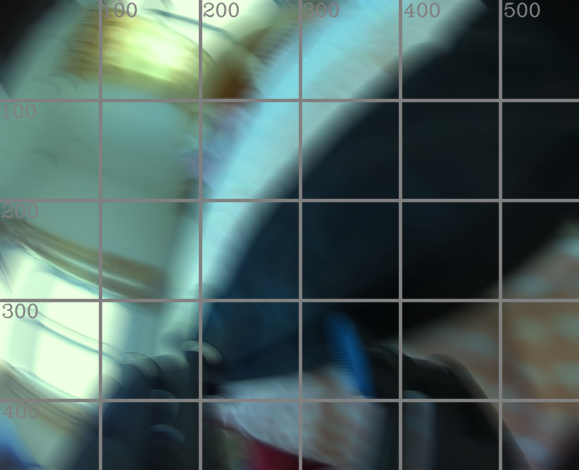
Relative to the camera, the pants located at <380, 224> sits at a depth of 0.091 m.
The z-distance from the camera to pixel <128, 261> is 1.461 m.
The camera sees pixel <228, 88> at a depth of 1.315 m.
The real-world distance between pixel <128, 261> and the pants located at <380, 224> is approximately 1.947 m.
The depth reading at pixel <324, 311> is 0.103 m.
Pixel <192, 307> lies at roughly 0.534 m from the camera.
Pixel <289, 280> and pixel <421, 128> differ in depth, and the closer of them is pixel <421, 128>.
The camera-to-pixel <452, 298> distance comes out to 0.069 m.
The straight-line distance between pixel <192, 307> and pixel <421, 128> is 0.598 m.
